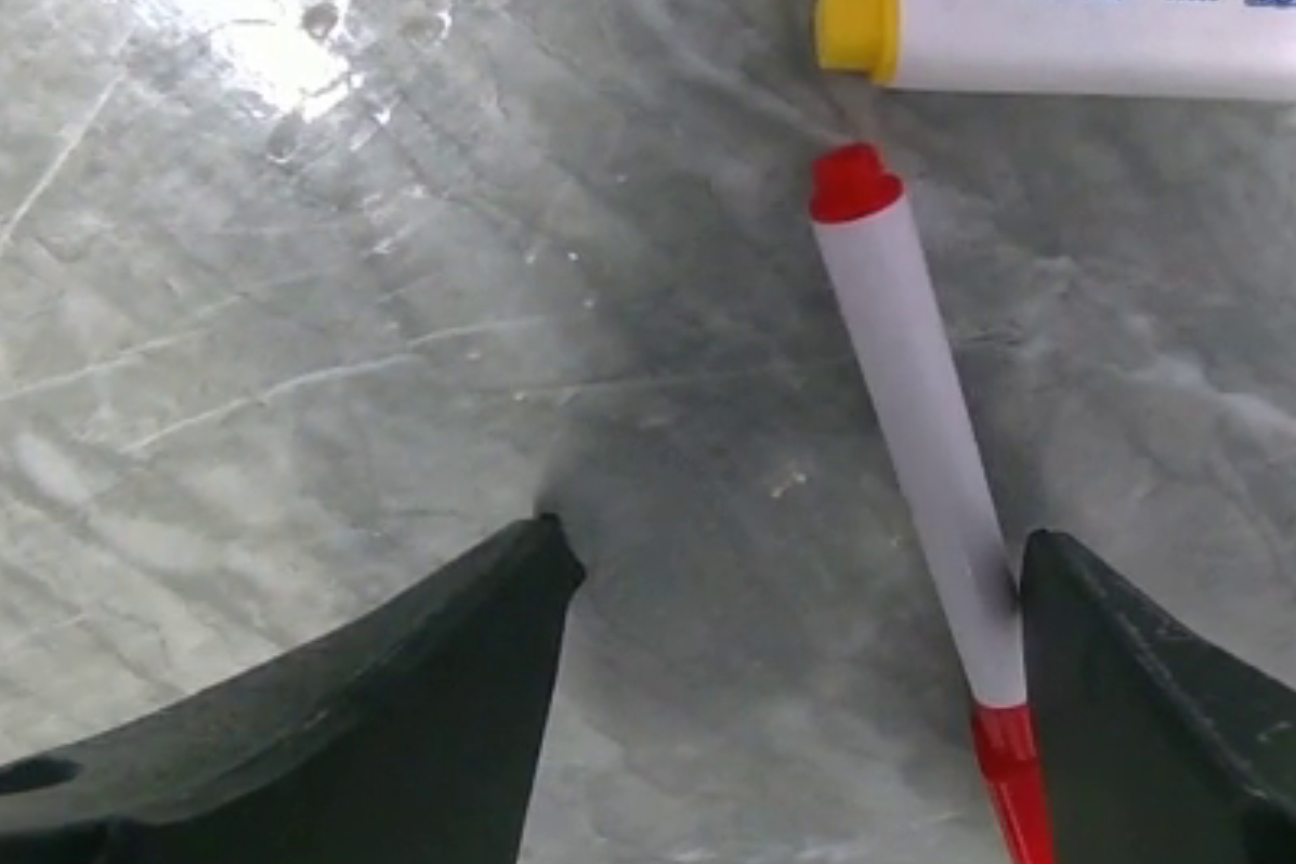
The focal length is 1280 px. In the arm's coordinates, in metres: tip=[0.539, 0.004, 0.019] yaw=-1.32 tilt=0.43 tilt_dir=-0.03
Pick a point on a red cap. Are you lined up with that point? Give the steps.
Red cap: pixel (1008, 751)
Going straight down, the gripper lands at: (786, 529)
Offset right in the image ≈ 0.028 m
Offset up in the image ≈ -0.033 m
Image right, in the arm's axes = (cos(yaw), sin(yaw)) = (cos(-1.32), sin(-1.32)) = (0.248, -0.969)
Image up, in the arm's axes = (-sin(yaw), cos(yaw)) = (0.969, 0.248)
Move = offset right × image right + offset up × image up = 0.028 × (0.248, -0.969) + (-0.033) × (0.969, 0.248) = (-0.025, -0.035) m
Target = tip + move = (0.539, 0.004) + (-0.025, -0.035) = (0.514, -0.031) m
Length of the move = √((-0.025)² + (-0.035)²) = 0.043 m
Lined up (within 0.02 m)? 0.043 ≥ 0.02, so no
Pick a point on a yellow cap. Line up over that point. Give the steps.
Yellow cap: pixel (855, 1)
Going straight down, the gripper lands at: (786, 529)
Offset right in the image ≈ 0.007 m
Offset up in the image ≈ 0.063 m
Image right, in the arm's axes = (cos(yaw), sin(yaw)) = (cos(-1.32), sin(-1.32)) = (0.248, -0.969)
Image up, in the arm's axes = (-sin(yaw), cos(yaw)) = (0.969, 0.248)
Move = offset right × image right + offset up × image up = 0.007 × (0.248, -0.969) + 0.063 × (0.969, 0.248) = (0.063, 0.009) m
Target = tip + move = (0.539, 0.004) + (0.063, 0.009) = (0.602, 0.013) m
Length of the move = √(0.063² + 0.009²) = 0.064 m
Lined up to begin with (within 0.02 m)? 0.064 ≥ 0.02, so no
